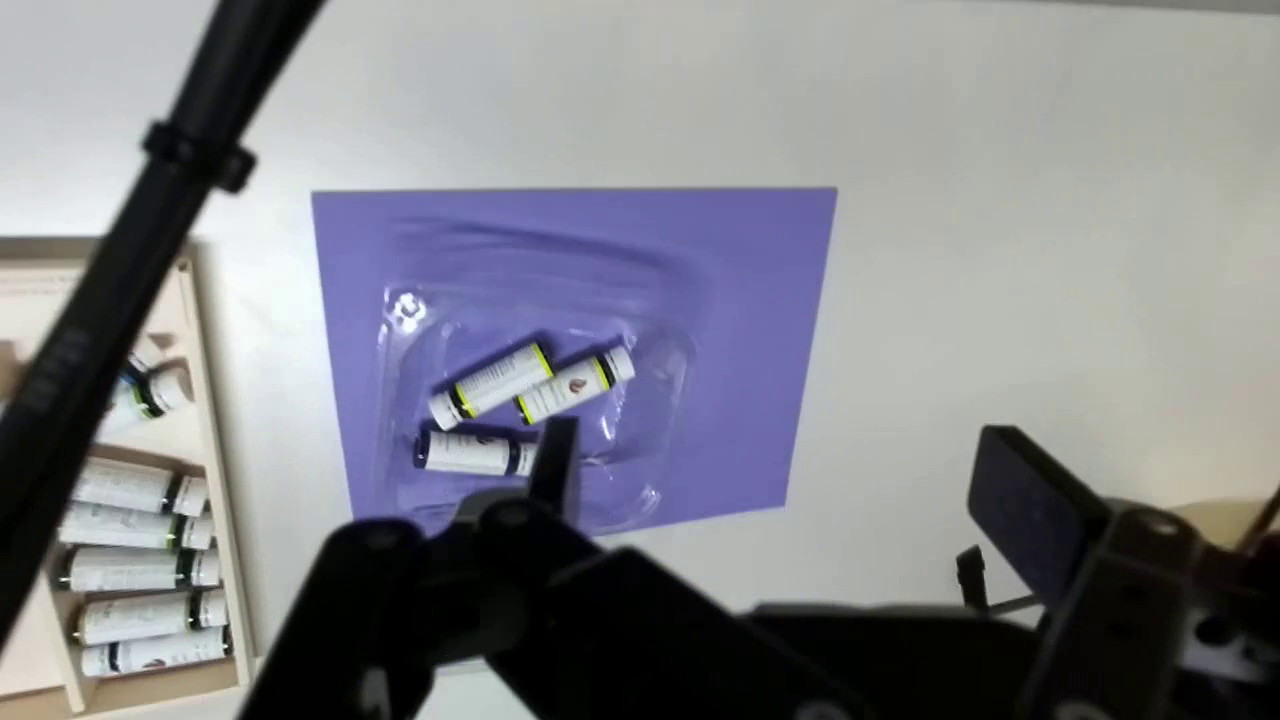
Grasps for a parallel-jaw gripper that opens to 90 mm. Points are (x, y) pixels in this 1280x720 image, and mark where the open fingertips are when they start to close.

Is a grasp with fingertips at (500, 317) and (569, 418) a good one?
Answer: Yes

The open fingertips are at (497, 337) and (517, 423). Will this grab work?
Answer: Yes

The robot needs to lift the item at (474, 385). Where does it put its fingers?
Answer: [[509, 318], [549, 420]]

